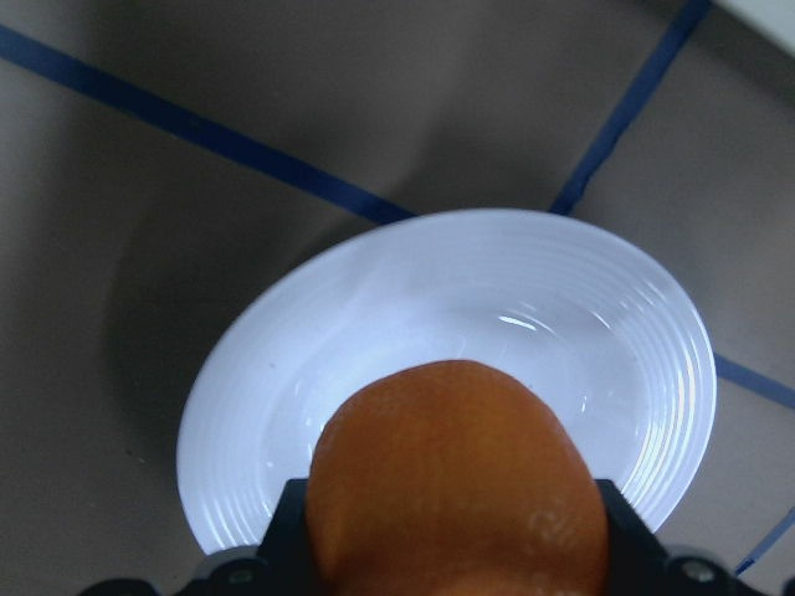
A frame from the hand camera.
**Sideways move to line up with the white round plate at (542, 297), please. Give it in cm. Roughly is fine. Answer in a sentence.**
The TCP must translate sideways to align with the white round plate at (542, 297), by 4cm to the right.

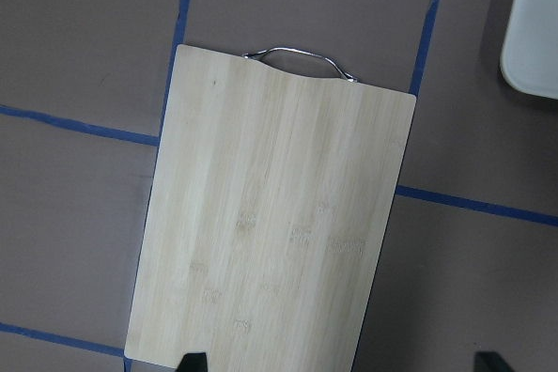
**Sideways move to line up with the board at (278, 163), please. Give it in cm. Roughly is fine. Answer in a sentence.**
The TCP must translate sideways to align with the board at (278, 163), by 4cm to the left.

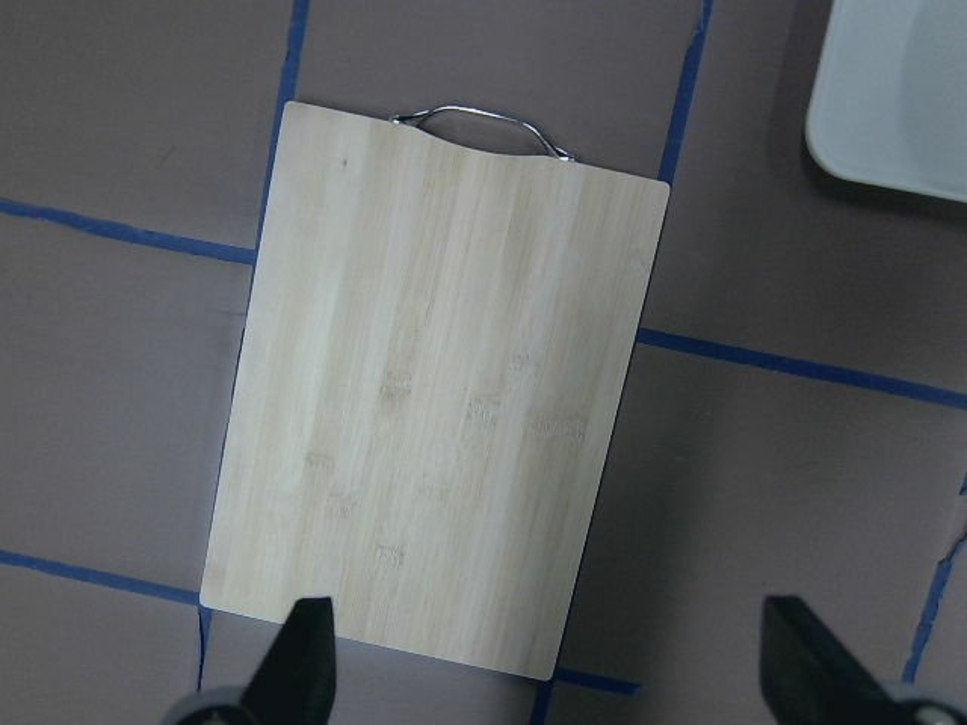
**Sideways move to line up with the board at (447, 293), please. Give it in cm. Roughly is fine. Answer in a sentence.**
The TCP must translate sideways to align with the board at (447, 293), by 4cm to the left.

